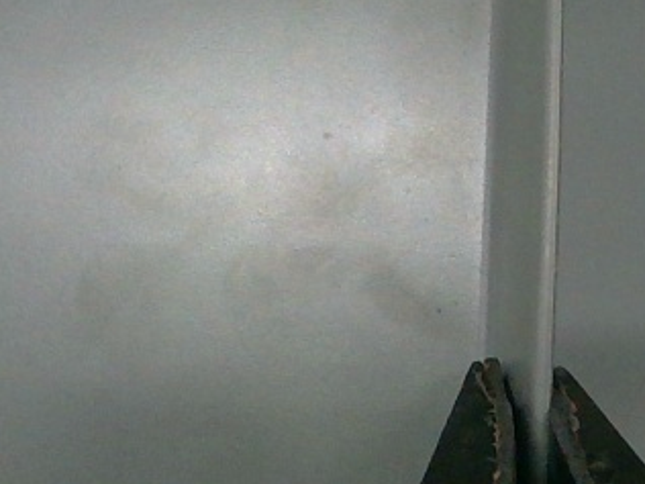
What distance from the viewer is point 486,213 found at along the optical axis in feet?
0.345

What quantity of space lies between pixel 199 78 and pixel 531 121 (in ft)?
0.173

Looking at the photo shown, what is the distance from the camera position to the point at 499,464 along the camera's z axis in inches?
3.02

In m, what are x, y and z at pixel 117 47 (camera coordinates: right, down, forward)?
(-0.030, -0.029, 0.126)

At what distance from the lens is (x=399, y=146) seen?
0.359ft

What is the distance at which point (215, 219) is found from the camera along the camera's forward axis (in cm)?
11.4

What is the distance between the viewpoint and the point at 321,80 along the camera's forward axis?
0.376 feet

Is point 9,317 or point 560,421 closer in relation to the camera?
point 560,421

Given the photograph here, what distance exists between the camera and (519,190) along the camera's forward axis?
90 mm

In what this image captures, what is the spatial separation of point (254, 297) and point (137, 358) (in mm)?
19

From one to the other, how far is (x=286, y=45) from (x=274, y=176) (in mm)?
20

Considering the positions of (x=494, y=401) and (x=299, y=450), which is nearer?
(x=494, y=401)

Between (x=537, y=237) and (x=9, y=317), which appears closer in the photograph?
(x=537, y=237)

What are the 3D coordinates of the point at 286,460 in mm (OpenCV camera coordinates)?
(-4, 29, 113)

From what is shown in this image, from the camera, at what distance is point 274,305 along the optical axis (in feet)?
0.365

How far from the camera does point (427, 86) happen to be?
0.110 m

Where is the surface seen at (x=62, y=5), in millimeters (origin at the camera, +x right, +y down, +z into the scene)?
(-39, -36, 130)

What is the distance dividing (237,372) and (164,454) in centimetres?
1.5

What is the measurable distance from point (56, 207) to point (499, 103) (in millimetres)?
66

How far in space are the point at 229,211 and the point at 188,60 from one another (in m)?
0.024

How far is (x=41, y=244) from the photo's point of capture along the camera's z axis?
4.94 inches
